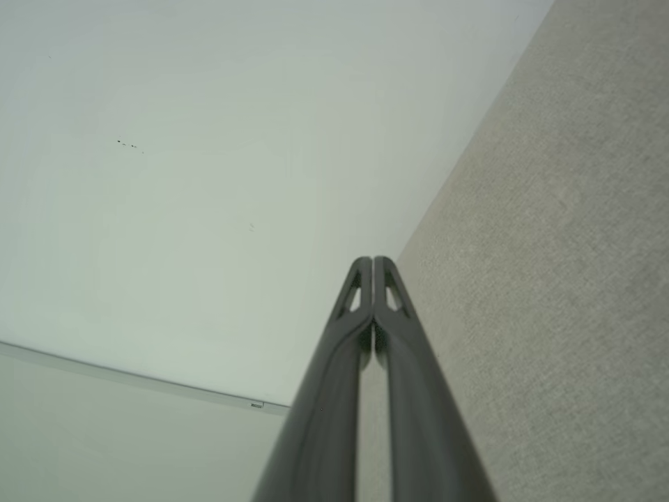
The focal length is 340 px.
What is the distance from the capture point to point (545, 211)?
0.207m

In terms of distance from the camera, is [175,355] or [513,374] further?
[175,355]

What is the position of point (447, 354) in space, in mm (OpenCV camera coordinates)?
(89, 83, 265)

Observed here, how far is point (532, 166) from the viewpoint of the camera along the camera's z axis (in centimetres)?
23.3

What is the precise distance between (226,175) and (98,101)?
23.0 centimetres

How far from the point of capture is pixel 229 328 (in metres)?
0.908

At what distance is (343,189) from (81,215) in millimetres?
545

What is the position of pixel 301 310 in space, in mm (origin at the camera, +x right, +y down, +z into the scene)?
(-80, 146, 851)

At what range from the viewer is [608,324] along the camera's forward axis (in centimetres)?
14.8

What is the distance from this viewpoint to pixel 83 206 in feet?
2.378

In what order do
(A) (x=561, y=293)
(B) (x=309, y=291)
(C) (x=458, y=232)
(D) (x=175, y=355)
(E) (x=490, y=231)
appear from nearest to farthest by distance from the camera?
(A) (x=561, y=293) < (E) (x=490, y=231) < (C) (x=458, y=232) < (B) (x=309, y=291) < (D) (x=175, y=355)

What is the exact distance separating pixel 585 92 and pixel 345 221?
510 millimetres

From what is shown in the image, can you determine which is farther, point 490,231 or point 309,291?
point 309,291

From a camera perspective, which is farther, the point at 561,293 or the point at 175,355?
the point at 175,355

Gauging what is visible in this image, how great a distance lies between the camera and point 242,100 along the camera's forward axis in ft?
1.900

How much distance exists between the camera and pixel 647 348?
12.9 centimetres

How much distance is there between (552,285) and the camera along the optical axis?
184 millimetres

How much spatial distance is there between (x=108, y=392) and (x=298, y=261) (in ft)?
2.176

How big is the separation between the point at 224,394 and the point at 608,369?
44.45 inches

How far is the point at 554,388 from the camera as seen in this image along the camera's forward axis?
166 mm

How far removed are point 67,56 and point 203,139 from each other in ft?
0.750

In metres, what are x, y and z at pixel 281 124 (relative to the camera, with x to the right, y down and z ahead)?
(-0.091, -0.218, 0.597)

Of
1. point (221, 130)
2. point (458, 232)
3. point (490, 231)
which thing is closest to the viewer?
point (490, 231)
